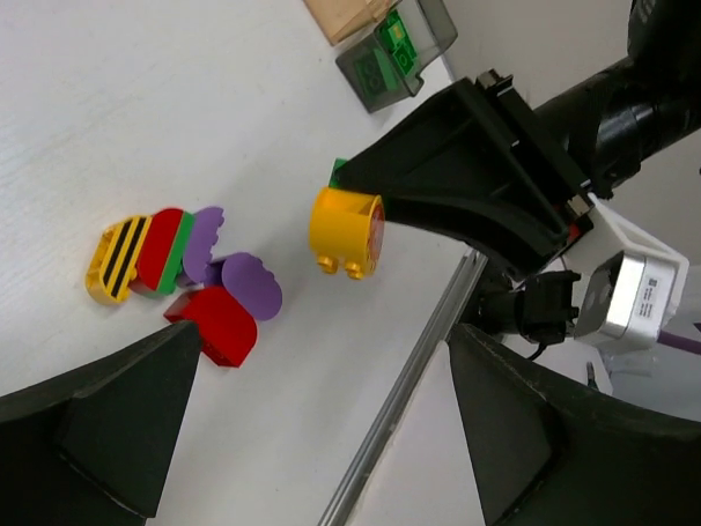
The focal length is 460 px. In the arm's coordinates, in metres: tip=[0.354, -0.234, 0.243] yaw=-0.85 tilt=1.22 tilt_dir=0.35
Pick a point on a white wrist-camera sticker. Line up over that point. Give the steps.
White wrist-camera sticker: at (647, 303)
Going straight down, the gripper lands at: (100, 348)
Offset right in the picture ≈ 0.141 m
Offset up in the picture ≈ 0.018 m
Picture right, in the arm's axes = (cos(yaw), sin(yaw)) = (cos(-0.85), sin(-0.85)) = (0.660, -0.751)
Picture up, in the arm's axes = (-sin(yaw), cos(yaw)) = (0.751, 0.660)
Move = offset right * picture right + offset up * picture up = 0.141 * (0.660, -0.751) + 0.018 * (0.751, 0.660) = (0.107, -0.094) m
Target = tip + move = (0.354, -0.234) + (0.107, -0.094) = (0.461, -0.328) m
Length of the move = sqrt(0.107^2 + (-0.094)^2) = 0.142 m
Lined up to begin with (within 0.02 m)? 0.142 >= 0.02, so no
